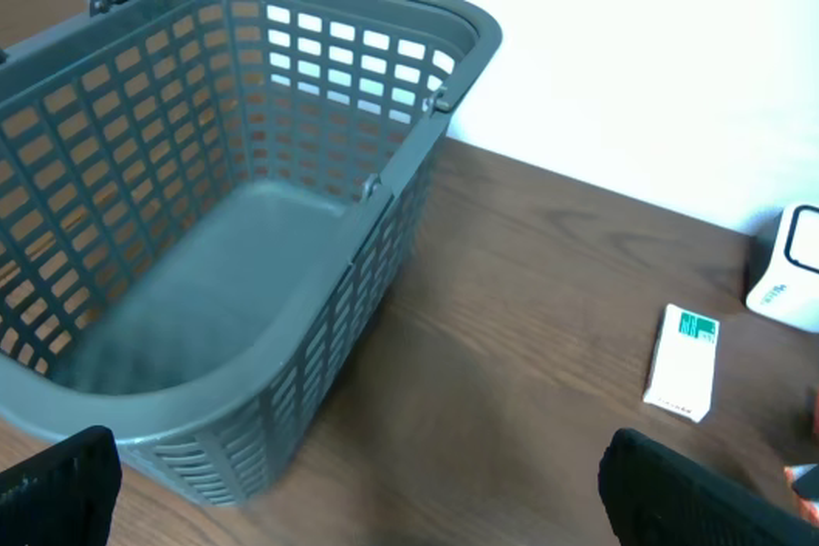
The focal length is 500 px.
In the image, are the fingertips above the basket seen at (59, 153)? no
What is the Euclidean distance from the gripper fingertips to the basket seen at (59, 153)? approx. 39.2 centimeters
